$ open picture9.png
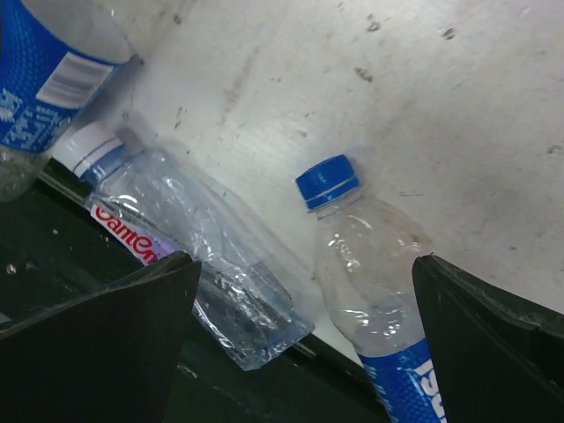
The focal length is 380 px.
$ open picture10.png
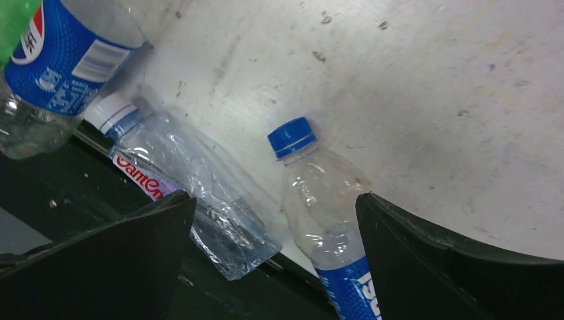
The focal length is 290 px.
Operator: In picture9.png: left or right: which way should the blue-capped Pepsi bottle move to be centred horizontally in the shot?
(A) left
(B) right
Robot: (B)
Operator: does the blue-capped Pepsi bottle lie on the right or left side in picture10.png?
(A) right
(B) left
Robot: (B)
